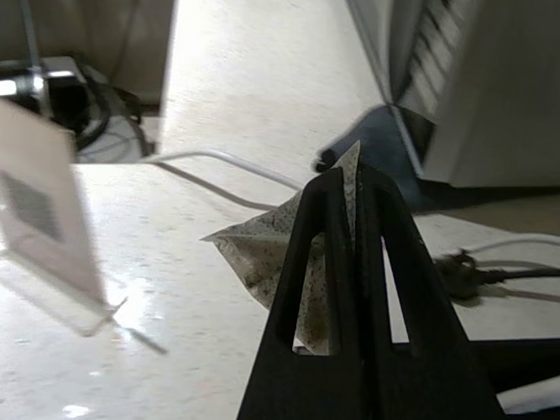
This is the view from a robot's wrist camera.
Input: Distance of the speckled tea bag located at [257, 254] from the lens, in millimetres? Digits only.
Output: 130
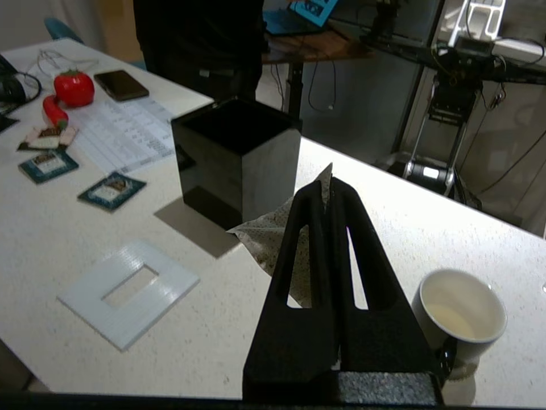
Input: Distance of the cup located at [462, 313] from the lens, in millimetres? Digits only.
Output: 392
